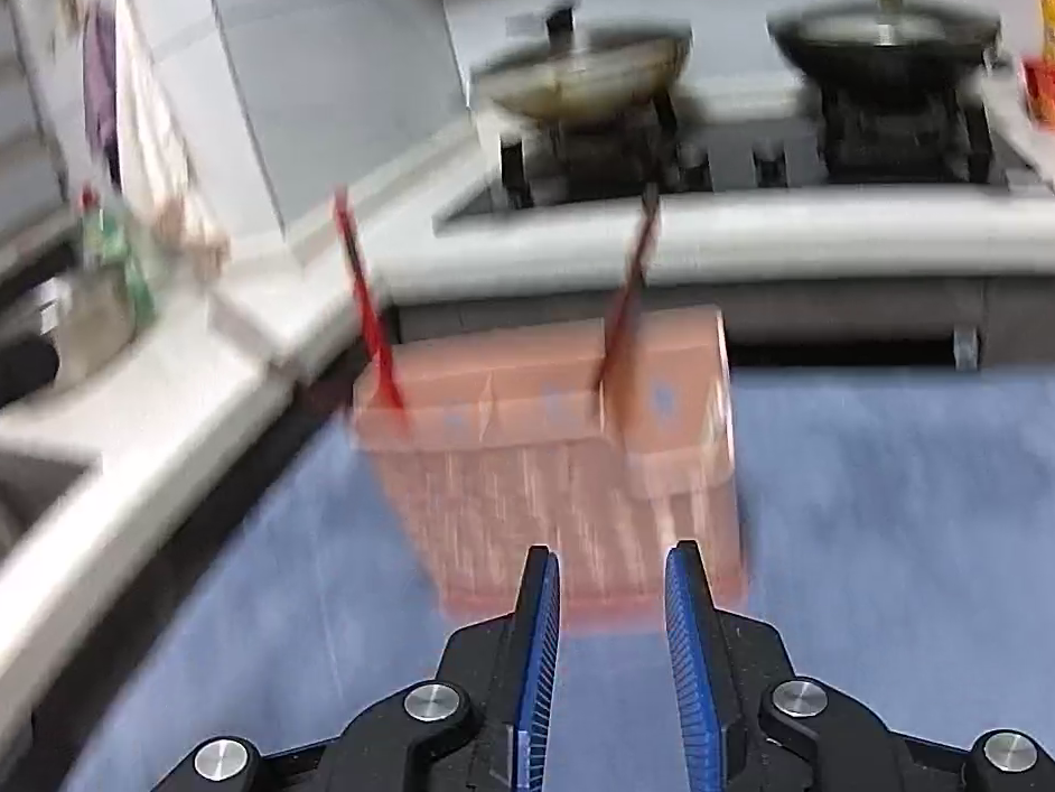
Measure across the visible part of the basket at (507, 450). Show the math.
Real span ~ 15.9 cm
Edge pixels: (532, 329), (567, 614)
Apparent span = sqrt((567 - 532)**2 + (614 - 329)**2) = 287 px
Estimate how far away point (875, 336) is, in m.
0.70
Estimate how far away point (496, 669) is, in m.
0.09
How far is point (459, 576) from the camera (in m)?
0.38
